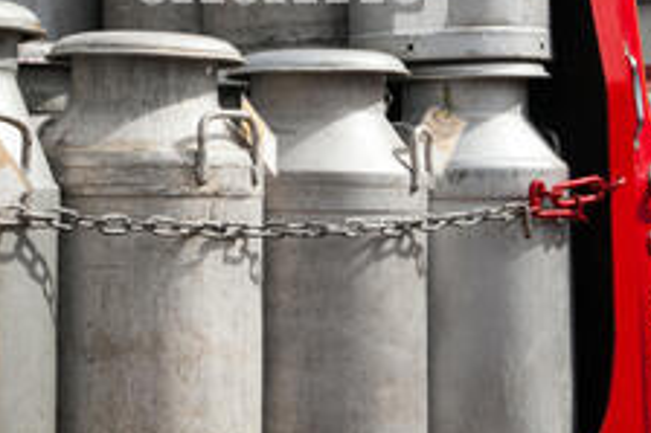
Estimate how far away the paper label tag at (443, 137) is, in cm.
369.5
